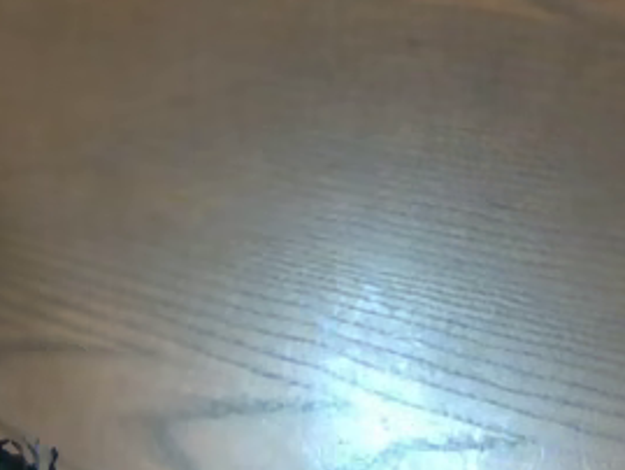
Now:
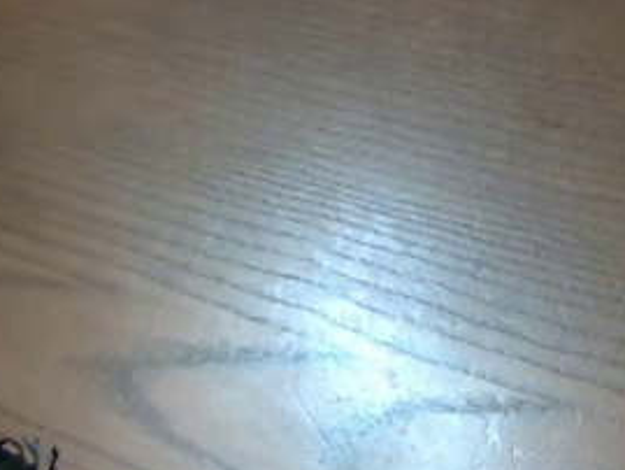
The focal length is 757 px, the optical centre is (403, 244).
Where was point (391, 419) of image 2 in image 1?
[385, 459]
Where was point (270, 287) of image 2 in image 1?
[281, 348]
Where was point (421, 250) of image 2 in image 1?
[403, 313]
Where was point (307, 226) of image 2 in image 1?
[310, 296]
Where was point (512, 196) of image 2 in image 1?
[473, 266]
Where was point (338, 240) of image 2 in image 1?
[335, 307]
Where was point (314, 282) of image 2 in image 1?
[317, 343]
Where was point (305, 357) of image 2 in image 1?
[312, 406]
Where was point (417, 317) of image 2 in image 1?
[402, 369]
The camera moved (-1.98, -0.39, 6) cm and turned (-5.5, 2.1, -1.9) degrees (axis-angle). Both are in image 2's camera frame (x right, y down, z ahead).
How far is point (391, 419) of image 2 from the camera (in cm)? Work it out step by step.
Same point in image 1: (385, 459)
Lens distortion: small
Corrected for the turn = (385, 459) rotated by (5.5, -2.1, 1.9) degrees = (352, 381)
Shift in x = 352 - 391 = -39 px
Pixels from centre = 352 - 403 = -51 px
Depth = (focal length · move right - pixels from centre · move ahead) / shift = (757 · (-1.98) - (-51) · 6) / (-39) = (-1498.86 - (-306)) / (-39) = -1192.86 / (-39) = 30.6 cm
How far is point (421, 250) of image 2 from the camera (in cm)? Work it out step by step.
Same point in image 1: (403, 313)
Lens distortion: small
Corrected for the turn = (403, 313) rotated by (5.5, -2.1, 1.9) degrees = (374, 240)
Shift in x = 374 - 421 = -47 px
Pixels from centre = 374 - 403 = -29 px
Depth = (focal length · move right - pixels from centre · move ahead) / shift = (757 · (-1.98) - (-29) · 6) / (-47) = (-1498.86 - (-174)) / (-47) = -1324.86 / (-47) = 28.2 cm
